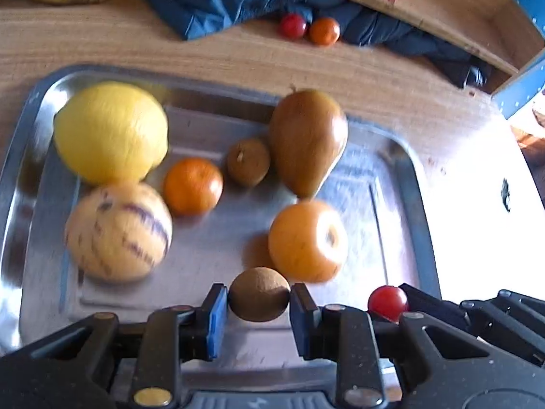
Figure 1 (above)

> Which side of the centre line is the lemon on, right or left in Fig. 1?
left
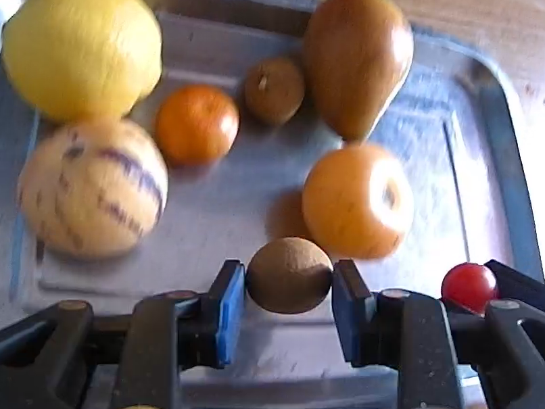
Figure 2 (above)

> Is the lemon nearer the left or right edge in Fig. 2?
left
